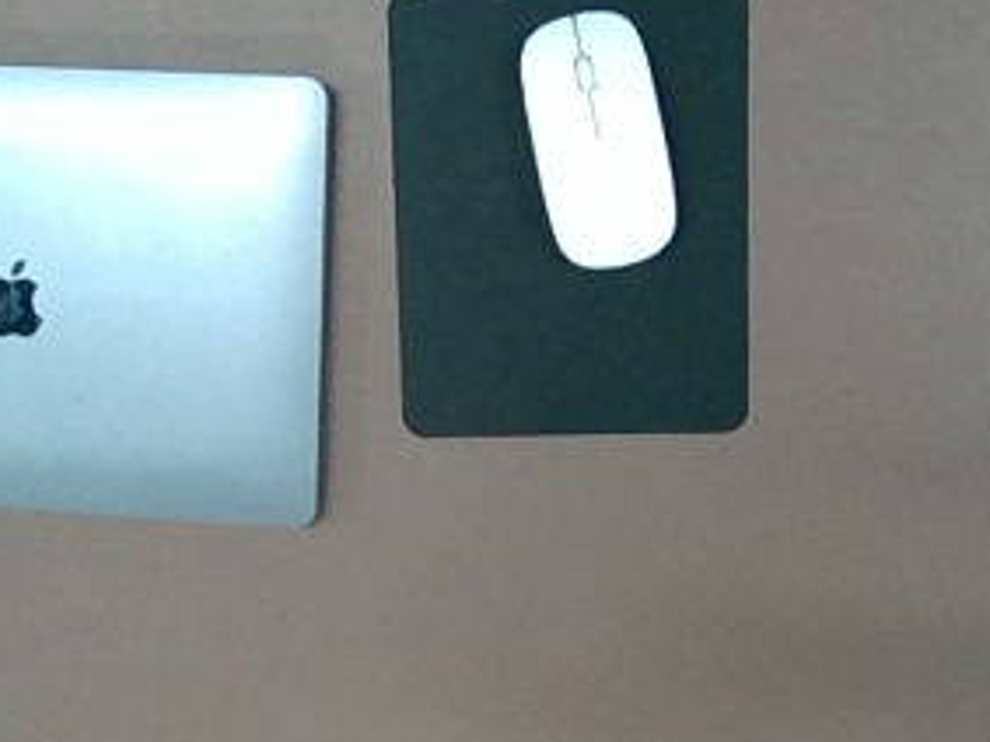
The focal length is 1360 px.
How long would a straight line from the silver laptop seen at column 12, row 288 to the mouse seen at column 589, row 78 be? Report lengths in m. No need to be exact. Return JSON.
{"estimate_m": 0.29}
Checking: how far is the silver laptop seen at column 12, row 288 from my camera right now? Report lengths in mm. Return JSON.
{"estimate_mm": 650}
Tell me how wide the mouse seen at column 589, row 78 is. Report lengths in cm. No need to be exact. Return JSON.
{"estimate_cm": 6}
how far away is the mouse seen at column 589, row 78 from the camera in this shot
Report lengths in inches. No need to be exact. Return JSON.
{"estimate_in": 24}
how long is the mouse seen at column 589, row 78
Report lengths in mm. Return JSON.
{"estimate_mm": 112}
